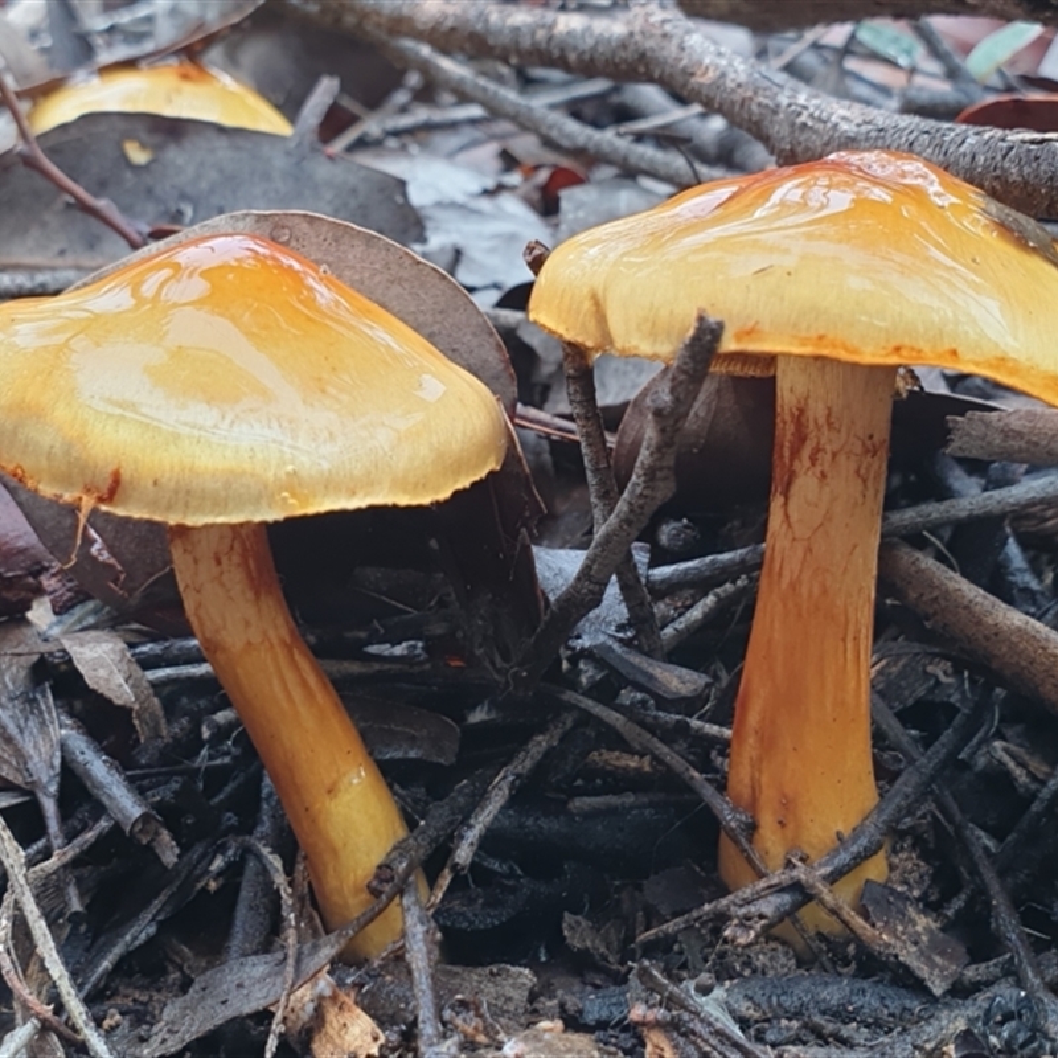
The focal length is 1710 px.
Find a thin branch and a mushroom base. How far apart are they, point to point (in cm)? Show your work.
Thin branch: at (631, 500), depth ~ 15.5 cm
Mushroom base: at (815, 627), depth ~ 17.3 cm
Difference in the image plane ~ 2.3 cm
Depth difference = 17.3 - 15.5 = 1.8 cm
Distance = sqrt(difference in the image plane**2 + depth difference**2) = sqrt(2.3**2 + 1.8**2) = 2.9 cm
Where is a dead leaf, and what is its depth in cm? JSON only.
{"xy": [117, 679], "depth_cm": 18.4}
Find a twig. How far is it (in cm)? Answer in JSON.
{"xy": [601, 472], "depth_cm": 17.2}
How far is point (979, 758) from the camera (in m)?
0.19
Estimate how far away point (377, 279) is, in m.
0.19
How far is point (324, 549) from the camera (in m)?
0.20
